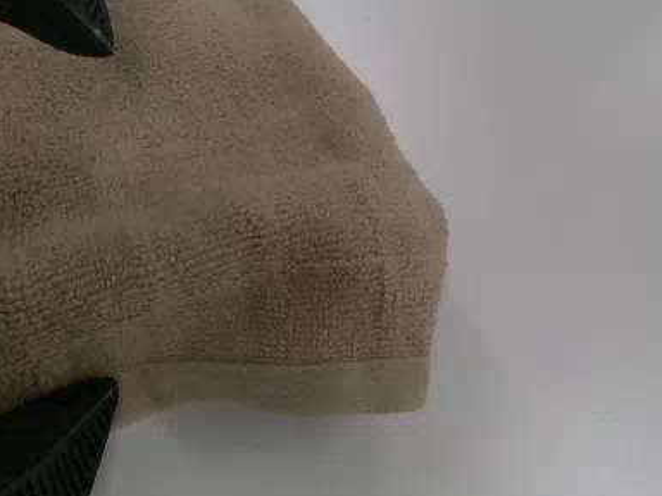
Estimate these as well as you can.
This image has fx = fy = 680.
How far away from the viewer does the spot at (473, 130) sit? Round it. It's about 30cm away.
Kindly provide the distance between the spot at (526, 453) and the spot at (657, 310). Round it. I get 10cm.
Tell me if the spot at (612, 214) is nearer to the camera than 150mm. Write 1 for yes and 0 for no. 0
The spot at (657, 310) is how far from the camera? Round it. Maybe 28cm.
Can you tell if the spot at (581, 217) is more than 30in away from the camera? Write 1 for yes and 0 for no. 0
